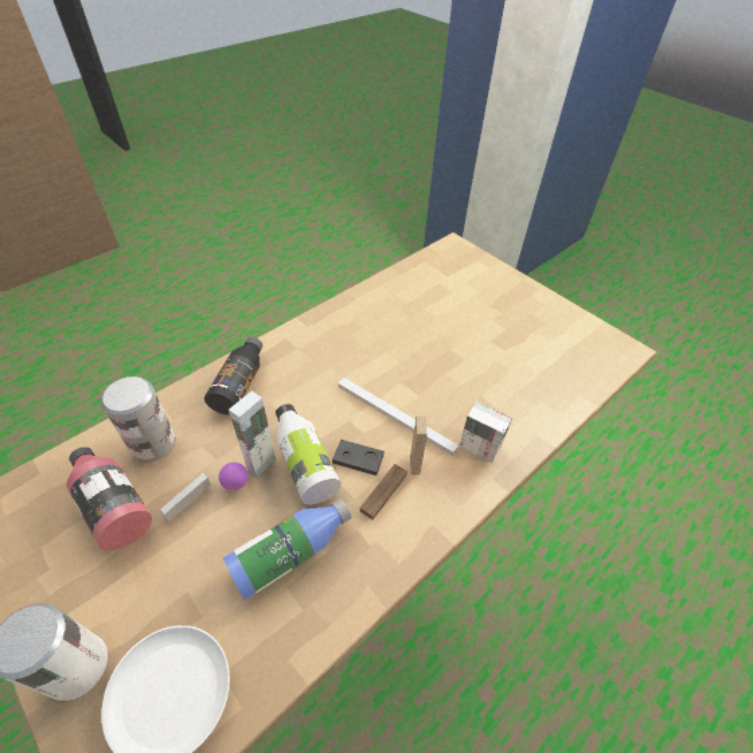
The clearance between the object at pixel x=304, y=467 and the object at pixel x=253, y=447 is 0.3 inches.
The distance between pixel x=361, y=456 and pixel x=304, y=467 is 3.9 inches.
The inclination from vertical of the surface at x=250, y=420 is 0°.
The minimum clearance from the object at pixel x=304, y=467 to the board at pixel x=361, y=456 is 0.5 inches.
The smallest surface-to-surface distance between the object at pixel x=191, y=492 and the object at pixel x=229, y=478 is 0.6 inches.
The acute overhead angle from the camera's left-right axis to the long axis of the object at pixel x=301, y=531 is 35°.
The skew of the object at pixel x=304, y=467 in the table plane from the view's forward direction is 28°.
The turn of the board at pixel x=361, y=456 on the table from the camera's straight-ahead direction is 75°.
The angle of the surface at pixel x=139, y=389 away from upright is 90°.
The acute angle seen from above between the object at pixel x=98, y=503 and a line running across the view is 48°.
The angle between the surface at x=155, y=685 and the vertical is 90°.
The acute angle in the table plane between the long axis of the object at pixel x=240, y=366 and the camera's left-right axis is 76°.
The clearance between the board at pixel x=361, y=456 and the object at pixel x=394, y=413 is 2.4 inches.
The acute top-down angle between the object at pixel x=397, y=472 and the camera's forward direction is 33°.
